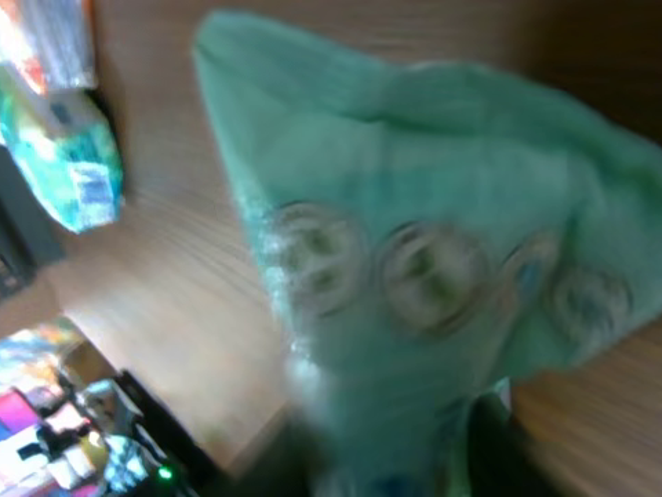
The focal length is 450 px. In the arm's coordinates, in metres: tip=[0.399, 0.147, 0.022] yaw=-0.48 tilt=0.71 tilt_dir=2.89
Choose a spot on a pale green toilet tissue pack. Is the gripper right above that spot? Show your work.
Pale green toilet tissue pack: pixel (480, 229)
Going straight down, the gripper lands at: (459, 338)
Gap right in the picture ~ 0.011 m
Gap up in the picture ~ 0.045 m
Picture right, in the arm's axes = (cos(yaw), sin(yaw)) = (cos(-0.48), sin(-0.48)) = (0.887, -0.462)
Picture up, in the arm's axes = (-sin(yaw), cos(yaw)) = (0.462, 0.887)
Move = gap right * picture right + gap up * picture up = 0.011 * (0.887, -0.462) + 0.045 * (0.462, 0.887) = (0.031, 0.035) m
Target = tip + move = (0.399, 0.147) + (0.031, 0.035) = (0.430, 0.182) m
Distance to move = sqrt(0.031**2 + 0.035**2) = 0.047 m
Lined up (within 0.02 m)? 0.047 >= 0.02, so no
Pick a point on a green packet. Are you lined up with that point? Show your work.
Green packet: pixel (57, 135)
Going straight down, the gripper lands at: (459, 338)
Gap right in the picture ~ -0.190 m
Gap up in the picture ~ 0.017 m
Picture right, in the arm's axes = (cos(yaw), sin(yaw)) = (cos(-0.48), sin(-0.48)) = (0.887, -0.462)
Picture up, in the arm's axes = (-sin(yaw), cos(yaw)) = (0.462, 0.887)
Move = gap right * picture right + gap up * picture up = -0.190 * (0.887, -0.462) + 0.017 * (0.462, 0.887) = (-0.161, 0.103) m
Target = tip + move = (0.399, 0.147) + (-0.161, 0.103) = (0.238, 0.250) m
Distance to move = sqrt((-0.161)**2 + 0.103**2) = 0.191 m
Lined up (within 0.02 m)? 0.191 >= 0.02, so no
